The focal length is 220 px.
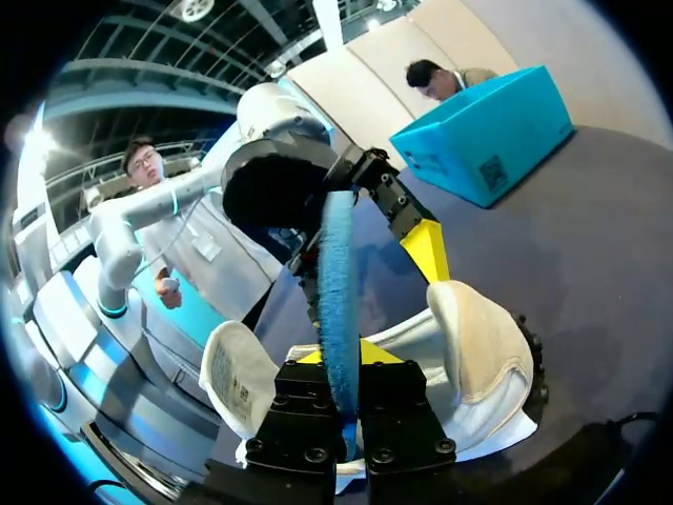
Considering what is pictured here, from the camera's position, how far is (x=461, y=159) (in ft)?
0.819

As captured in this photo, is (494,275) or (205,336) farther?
(205,336)

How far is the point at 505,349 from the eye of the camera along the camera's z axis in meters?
0.065

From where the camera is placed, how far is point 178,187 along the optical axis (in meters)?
0.439

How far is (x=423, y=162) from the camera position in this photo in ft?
1.377

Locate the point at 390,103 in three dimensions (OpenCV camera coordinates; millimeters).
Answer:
(358, -1420, 1647)

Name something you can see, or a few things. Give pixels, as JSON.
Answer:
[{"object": "insole", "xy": [337, 279]}]

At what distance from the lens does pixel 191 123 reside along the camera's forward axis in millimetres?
3782

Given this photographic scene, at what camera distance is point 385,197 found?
5.28 inches

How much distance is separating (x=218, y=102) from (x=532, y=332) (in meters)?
6.293

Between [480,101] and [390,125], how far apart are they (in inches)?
71.18

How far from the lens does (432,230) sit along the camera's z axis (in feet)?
0.380

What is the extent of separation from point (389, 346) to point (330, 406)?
0.235 ft

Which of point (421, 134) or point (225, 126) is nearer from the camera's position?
point (421, 134)

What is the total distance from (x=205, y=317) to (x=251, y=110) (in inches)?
97.94

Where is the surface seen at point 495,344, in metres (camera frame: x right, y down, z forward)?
(0.054, 0.032, 0.066)

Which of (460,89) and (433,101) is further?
(433,101)

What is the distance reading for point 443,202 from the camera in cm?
38.5
